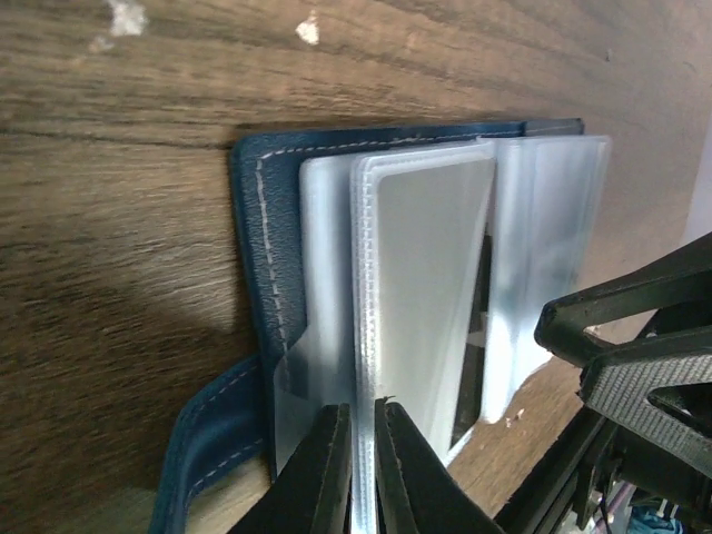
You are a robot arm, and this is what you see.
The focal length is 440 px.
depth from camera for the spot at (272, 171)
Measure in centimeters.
7.6cm from the camera.
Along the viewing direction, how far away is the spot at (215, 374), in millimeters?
I'd say 81mm.
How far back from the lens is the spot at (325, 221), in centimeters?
8.1cm from the camera.
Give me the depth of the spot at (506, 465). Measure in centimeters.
It's about 21.8cm away.
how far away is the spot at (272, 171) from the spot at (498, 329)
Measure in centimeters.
Close to 9.7cm.
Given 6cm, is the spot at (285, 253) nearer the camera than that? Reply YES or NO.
NO
